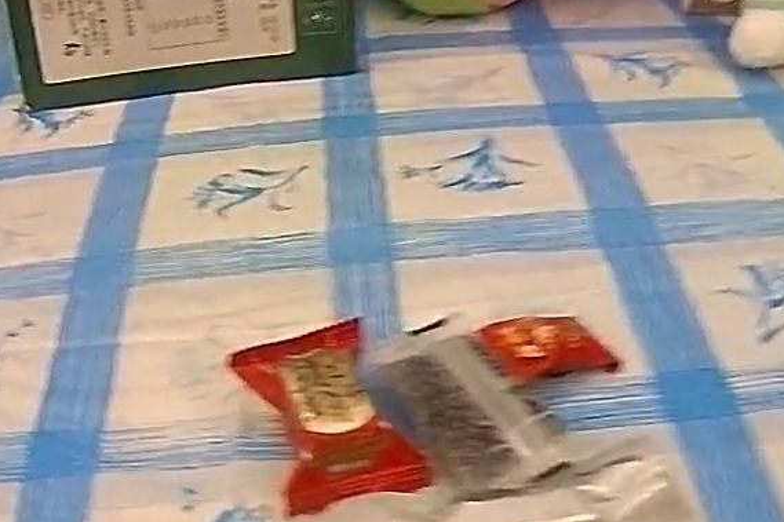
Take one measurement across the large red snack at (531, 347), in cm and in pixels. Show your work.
Real span ≈ 4.3 cm
Endpoints: (486, 353), (598, 340)
Span in pixels = √((598 - 486)² + (353 - 340)²) = 113 px
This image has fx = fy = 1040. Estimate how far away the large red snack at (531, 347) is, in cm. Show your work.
Distance from the camera = focal length · real span / span in pixels = 1040 · 4.3 / 113 = 39.6 cm
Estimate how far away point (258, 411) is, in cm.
37.6
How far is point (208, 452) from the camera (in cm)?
35.9
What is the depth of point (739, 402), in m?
0.39
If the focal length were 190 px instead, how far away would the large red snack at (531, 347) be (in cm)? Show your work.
Distance from the camera = focal length · real span / span in pixels = 190 · 4.3 / 113 = 7.2 cm
